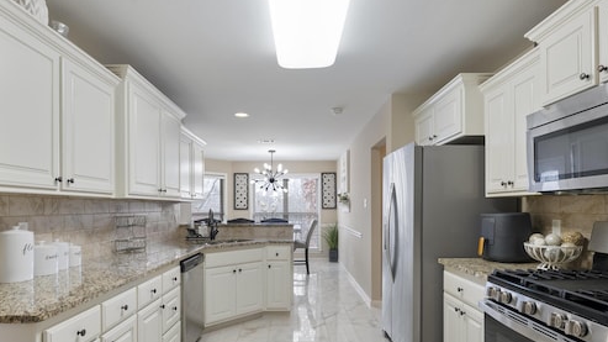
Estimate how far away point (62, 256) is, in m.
2.260
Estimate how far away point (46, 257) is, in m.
2.080
